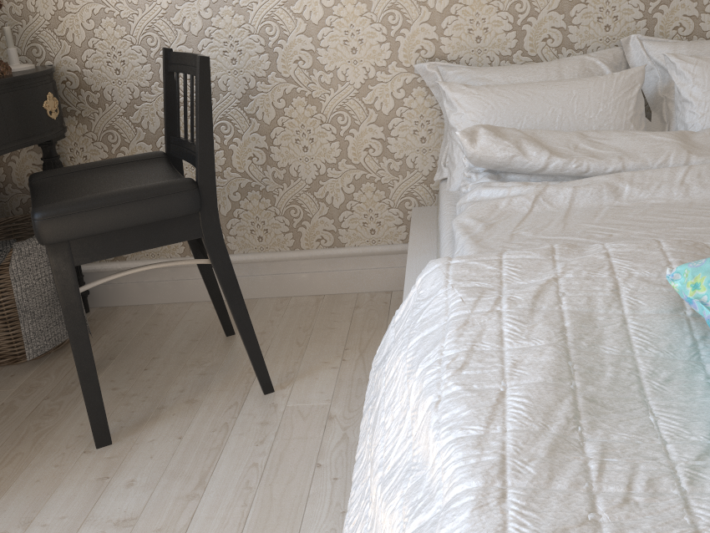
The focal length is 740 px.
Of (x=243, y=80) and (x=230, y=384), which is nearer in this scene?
(x=230, y=384)

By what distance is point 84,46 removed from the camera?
224cm

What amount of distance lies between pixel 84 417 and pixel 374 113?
1163 mm

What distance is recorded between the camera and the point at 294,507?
1.51 m

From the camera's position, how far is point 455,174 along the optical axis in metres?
1.90

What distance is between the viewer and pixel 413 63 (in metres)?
2.16

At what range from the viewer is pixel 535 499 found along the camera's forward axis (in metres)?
0.70

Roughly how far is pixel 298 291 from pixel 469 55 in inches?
37.2

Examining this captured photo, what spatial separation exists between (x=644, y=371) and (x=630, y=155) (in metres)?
0.91

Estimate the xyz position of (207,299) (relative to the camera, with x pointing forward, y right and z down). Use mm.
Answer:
(2514, -494, 108)

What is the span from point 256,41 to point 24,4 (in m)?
0.72

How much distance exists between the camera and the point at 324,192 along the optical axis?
7.68ft

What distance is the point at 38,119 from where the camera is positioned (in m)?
2.07

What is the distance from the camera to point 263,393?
1925 millimetres

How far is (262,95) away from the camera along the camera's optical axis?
2.24m

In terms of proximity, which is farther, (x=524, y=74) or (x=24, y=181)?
(x=24, y=181)

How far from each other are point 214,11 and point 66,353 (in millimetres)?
1116

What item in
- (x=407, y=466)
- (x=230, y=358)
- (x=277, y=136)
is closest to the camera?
(x=407, y=466)

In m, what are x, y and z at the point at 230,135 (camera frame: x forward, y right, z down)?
(2.30, -0.39, -0.41)

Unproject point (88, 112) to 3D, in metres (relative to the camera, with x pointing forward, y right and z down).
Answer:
(2.32, -0.84, -0.49)

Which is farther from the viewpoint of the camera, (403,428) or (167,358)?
(167,358)

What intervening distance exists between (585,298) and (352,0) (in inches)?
55.7

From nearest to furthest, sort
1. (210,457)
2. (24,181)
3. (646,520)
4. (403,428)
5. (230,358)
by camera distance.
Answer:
1. (646,520)
2. (403,428)
3. (210,457)
4. (230,358)
5. (24,181)
